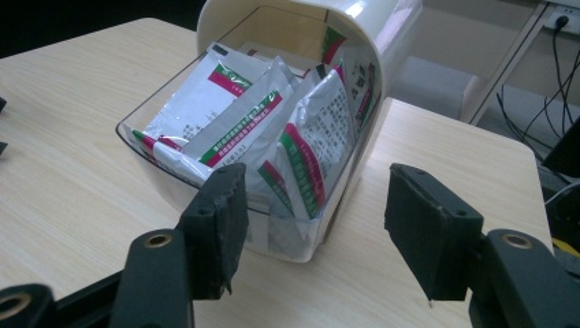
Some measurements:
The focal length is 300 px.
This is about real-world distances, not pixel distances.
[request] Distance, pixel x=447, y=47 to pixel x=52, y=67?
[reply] 60.1 inches
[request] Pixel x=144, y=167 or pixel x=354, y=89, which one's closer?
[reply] pixel x=144, y=167
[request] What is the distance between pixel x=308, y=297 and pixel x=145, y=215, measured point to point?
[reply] 6.9 inches
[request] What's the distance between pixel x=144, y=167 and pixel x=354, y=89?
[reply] 5.7 inches
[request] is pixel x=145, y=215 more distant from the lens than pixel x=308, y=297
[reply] yep
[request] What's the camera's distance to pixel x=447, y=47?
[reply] 55.3 inches
